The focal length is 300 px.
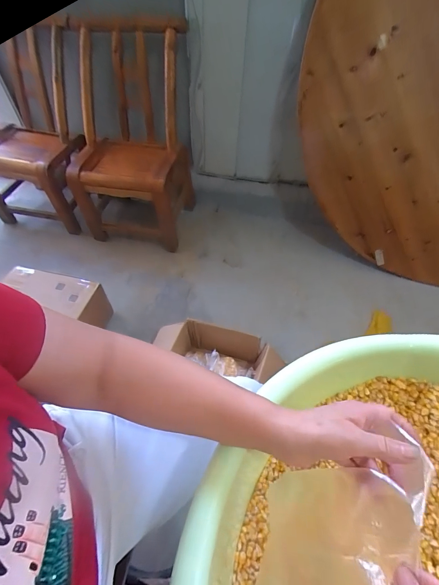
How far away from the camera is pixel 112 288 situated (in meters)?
1.191

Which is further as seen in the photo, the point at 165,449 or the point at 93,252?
the point at 93,252

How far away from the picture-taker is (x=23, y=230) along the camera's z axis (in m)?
1.466

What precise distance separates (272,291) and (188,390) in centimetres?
97.9

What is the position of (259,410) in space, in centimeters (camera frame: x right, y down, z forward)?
(4.0, 11.6, 29.5)

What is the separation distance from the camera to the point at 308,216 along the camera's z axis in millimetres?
1371

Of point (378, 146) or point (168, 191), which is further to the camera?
point (168, 191)

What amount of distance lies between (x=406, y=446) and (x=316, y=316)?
95.2 centimetres

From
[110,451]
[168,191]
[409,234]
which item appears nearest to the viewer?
[110,451]

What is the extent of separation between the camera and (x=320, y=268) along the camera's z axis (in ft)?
4.189

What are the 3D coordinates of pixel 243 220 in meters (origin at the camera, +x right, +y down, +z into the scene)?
(0.126, -0.370, 1.537)

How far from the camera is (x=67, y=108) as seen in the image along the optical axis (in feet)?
4.411

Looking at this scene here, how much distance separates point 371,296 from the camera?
120.1 centimetres

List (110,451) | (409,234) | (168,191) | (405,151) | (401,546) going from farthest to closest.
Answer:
(168,191), (409,234), (405,151), (110,451), (401,546)

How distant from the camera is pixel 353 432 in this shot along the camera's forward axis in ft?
0.870

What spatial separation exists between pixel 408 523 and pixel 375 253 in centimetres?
112.2

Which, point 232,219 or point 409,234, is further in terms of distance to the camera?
point 232,219

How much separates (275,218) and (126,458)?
130.3 centimetres

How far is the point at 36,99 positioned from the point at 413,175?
5.224ft

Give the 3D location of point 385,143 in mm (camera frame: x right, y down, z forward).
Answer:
(523, -470, 938)

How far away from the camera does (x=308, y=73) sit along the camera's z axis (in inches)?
33.25

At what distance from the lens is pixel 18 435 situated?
20.9 centimetres

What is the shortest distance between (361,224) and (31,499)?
1.215 metres
